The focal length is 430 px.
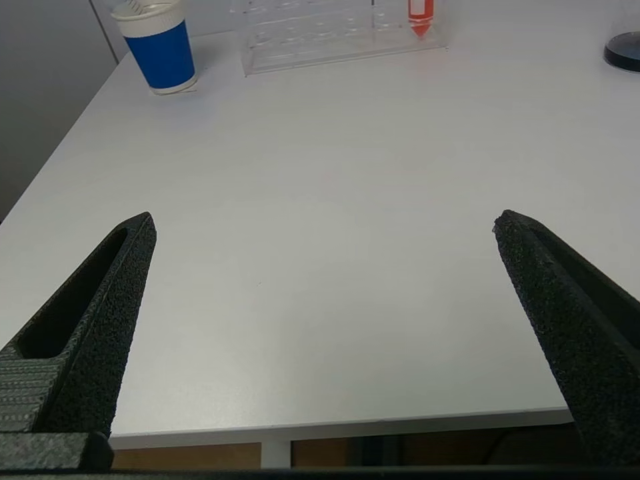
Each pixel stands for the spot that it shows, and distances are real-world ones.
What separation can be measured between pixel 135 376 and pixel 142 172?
212 millimetres

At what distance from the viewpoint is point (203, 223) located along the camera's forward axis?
32.7 cm

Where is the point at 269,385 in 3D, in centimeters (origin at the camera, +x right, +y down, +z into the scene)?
(-2.7, 7.8, 22.9)

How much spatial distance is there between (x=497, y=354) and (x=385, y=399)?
6.3cm

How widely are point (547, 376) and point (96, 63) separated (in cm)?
75.7

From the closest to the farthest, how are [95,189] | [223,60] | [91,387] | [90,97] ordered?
[91,387] < [95,189] < [223,60] < [90,97]

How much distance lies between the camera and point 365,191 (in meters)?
0.332

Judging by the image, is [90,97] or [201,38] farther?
[90,97]

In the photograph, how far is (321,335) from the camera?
24.8 cm

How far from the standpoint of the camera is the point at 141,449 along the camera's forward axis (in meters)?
0.228

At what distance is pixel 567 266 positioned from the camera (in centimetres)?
9.7

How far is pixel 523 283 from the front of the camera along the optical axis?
4.32 inches

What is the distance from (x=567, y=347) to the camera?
91 mm

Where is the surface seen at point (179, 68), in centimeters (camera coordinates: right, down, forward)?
(-16.3, -19.8, 48.4)

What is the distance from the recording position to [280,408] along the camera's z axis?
22.1 centimetres

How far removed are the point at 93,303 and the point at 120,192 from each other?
0.320m

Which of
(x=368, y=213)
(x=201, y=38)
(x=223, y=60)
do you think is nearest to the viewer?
(x=368, y=213)

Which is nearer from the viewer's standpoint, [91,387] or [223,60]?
[91,387]

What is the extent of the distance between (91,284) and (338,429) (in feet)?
0.527

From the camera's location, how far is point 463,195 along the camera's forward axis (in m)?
0.315

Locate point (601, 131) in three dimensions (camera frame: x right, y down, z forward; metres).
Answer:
(0.222, -0.086, 0.349)

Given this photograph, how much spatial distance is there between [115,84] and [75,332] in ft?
1.867

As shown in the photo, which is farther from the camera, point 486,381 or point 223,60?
point 223,60
